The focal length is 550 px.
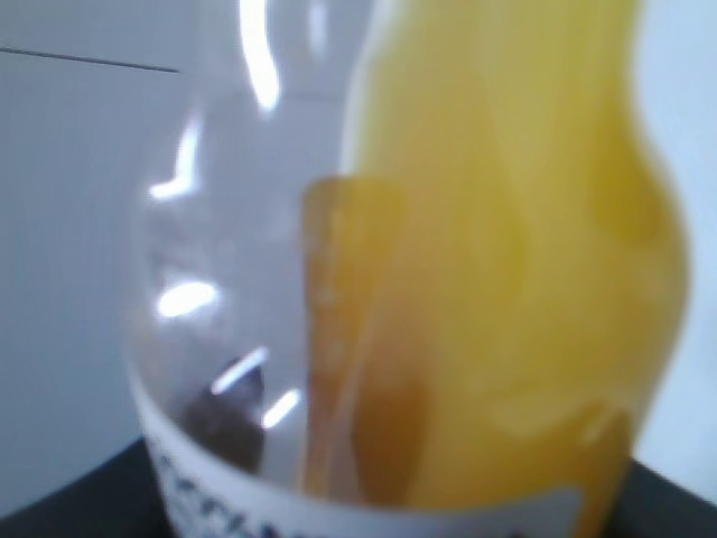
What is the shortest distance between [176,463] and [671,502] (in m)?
0.065

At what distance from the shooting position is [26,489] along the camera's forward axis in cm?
33.5

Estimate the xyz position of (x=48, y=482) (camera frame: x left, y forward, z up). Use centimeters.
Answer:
(18.8, 33.4, -13.8)

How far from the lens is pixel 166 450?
0.265 feet

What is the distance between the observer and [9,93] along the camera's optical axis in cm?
33.5

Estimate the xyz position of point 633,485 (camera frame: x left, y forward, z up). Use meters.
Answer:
(-0.036, 0.073, -0.030)

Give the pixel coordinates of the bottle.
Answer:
(504,258)

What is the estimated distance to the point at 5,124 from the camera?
0.334 meters

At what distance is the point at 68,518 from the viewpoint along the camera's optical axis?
63mm

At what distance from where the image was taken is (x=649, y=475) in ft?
0.246

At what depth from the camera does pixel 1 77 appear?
335mm

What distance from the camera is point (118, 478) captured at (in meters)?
0.074
